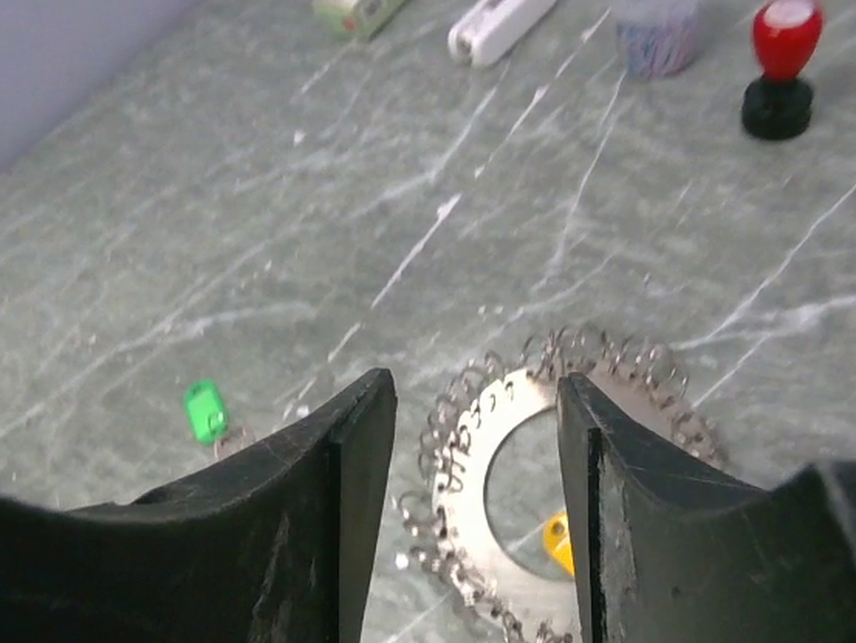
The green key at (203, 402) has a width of 1.0 inches.
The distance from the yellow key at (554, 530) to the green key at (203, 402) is 9.3 inches.
